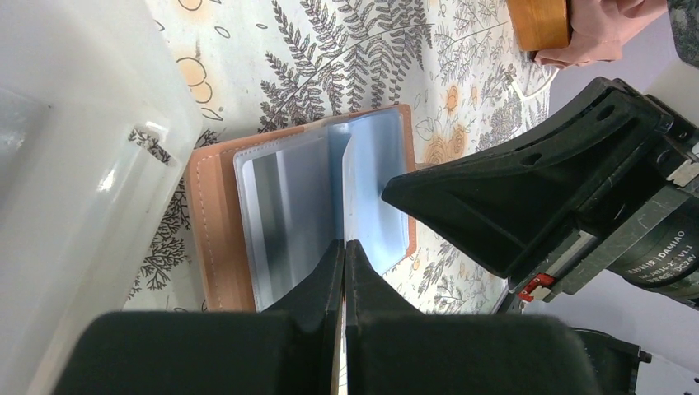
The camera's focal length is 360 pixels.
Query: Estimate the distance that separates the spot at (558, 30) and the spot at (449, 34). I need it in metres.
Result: 0.164 m
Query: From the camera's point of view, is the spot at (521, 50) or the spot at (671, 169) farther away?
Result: the spot at (521, 50)
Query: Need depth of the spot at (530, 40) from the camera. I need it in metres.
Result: 0.372 m
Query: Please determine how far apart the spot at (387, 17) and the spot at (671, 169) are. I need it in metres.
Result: 0.153 m
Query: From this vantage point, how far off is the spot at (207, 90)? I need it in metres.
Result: 0.128 m
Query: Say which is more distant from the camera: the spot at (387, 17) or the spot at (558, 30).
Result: the spot at (558, 30)
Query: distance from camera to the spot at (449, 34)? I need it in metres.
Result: 0.262 m
